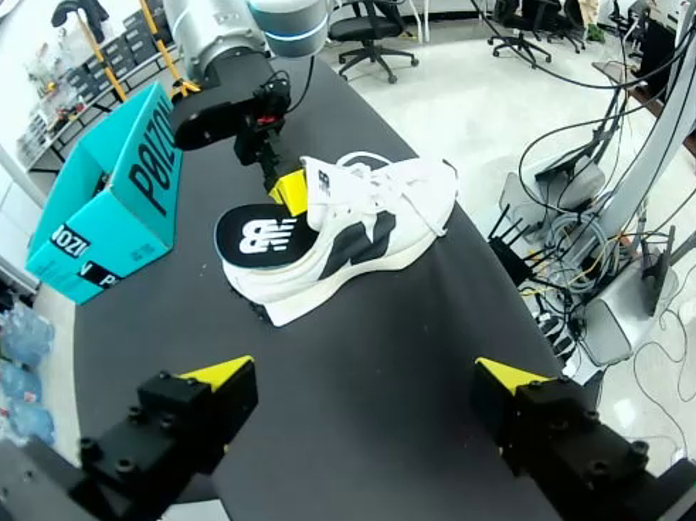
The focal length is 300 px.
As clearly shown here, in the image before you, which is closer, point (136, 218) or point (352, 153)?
point (136, 218)

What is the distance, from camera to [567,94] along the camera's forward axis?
1670mm

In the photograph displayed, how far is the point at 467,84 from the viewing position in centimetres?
180.8

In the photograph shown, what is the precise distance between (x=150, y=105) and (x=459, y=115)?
171.6 cm

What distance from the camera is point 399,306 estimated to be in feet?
1.047

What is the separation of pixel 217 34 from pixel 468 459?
0.490 m

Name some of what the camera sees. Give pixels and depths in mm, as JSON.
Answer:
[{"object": "shoe", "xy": [362, 218], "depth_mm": 288}, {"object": "shoebox", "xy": [114, 196], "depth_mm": 294}]

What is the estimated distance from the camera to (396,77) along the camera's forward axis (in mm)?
1963

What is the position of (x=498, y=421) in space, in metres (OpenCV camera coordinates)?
(0.048, 0.052, 0.077)

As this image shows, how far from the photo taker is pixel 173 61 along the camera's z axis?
7.089 ft

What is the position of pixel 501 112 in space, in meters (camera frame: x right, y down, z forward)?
(0.992, -0.973, 1.597)

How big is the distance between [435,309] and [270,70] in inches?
12.01

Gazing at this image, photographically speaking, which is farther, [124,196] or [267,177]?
[124,196]

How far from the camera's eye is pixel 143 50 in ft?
5.417

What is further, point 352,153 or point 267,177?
point 352,153

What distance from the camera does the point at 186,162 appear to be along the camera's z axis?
1.764 feet

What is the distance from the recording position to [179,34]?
0.222 metres

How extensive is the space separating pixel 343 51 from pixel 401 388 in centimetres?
308.0
